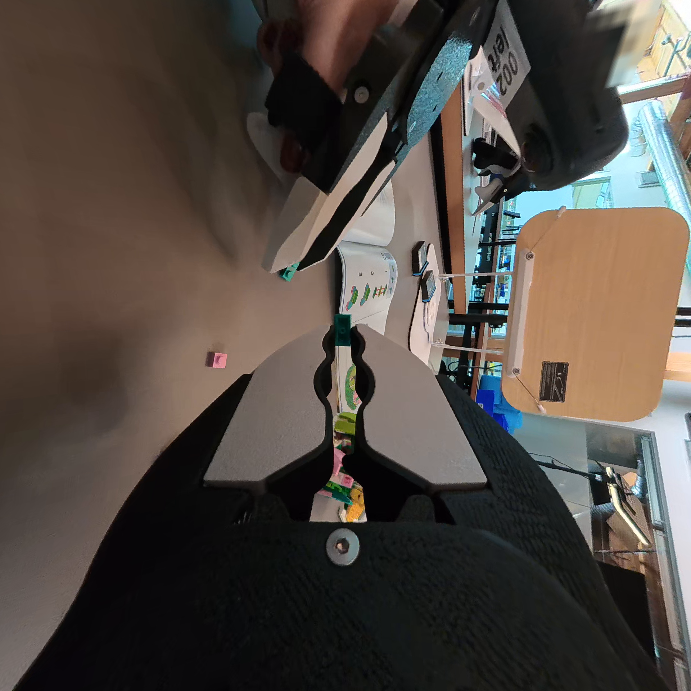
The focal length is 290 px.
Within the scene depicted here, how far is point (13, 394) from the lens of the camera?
0.302 ft

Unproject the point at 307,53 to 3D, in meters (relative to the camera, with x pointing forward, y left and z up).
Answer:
(0.121, 0.016, 0.122)

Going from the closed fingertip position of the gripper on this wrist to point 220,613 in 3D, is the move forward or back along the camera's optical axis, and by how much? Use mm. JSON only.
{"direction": "back", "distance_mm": 102}

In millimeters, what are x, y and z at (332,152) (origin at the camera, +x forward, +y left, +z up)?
(121, 5, 81)

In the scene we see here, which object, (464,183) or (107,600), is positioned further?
(464,183)

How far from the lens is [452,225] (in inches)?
24.29

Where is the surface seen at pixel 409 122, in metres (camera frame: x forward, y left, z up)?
(0.140, -0.031, 0.108)

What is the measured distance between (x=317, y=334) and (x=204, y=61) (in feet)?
0.47

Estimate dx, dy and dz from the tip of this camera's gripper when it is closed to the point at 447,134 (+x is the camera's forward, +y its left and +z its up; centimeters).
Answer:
(33.7, -17.1, 34.3)

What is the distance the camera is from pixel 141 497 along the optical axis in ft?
0.20

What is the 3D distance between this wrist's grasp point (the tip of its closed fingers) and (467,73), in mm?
542

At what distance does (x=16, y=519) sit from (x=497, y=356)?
3127 mm

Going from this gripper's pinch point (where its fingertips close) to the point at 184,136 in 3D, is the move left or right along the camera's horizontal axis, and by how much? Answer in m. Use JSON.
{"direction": "left", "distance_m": 0.072}

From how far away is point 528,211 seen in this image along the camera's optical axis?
4210 millimetres

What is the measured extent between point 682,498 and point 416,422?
442.0 cm

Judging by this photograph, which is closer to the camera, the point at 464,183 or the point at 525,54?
the point at 525,54

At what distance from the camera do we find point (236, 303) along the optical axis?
6.58 inches

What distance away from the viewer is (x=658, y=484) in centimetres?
292.4

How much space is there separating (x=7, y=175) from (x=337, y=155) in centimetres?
10.7

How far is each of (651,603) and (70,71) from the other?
4.56 m

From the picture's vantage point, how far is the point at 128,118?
11.2 cm

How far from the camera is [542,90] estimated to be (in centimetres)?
12.1

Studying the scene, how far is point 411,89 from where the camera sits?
0.399ft

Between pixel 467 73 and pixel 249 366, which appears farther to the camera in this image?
pixel 467 73

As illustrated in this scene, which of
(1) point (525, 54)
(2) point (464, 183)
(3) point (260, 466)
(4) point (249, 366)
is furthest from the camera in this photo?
(2) point (464, 183)

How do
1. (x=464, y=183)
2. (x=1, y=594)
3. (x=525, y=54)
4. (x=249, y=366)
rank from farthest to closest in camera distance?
(x=464, y=183)
(x=249, y=366)
(x=525, y=54)
(x=1, y=594)

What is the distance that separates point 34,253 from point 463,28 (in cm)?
17.8
